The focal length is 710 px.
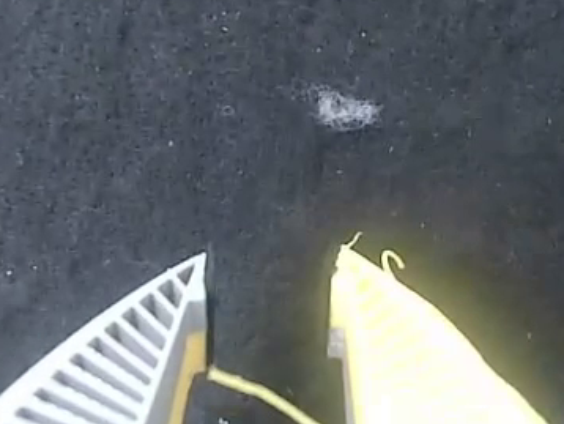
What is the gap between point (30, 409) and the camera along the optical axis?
0.093 meters

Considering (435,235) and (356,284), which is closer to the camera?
(356,284)

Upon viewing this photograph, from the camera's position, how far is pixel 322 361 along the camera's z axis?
0.149 meters

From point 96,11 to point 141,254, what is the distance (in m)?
0.058

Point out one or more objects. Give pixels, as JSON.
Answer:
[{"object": "yellow thread", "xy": [276, 405]}]

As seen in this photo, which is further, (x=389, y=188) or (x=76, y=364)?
(x=389, y=188)

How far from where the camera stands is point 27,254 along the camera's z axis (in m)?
0.158

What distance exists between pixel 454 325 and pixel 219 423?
0.170ft

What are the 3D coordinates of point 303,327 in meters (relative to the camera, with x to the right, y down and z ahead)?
(0.004, 0.024, 0.150)

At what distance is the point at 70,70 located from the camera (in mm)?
164

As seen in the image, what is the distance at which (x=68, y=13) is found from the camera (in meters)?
0.166

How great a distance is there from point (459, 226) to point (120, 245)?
0.237 ft

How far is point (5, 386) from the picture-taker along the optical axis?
6.05 inches

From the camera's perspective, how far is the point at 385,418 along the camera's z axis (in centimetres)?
9.1

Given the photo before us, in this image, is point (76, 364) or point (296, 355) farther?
point (296, 355)

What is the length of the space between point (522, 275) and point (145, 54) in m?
0.095

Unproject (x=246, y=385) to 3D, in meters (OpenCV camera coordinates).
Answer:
(-0.007, 0.035, 0.150)

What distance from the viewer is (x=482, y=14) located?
157mm
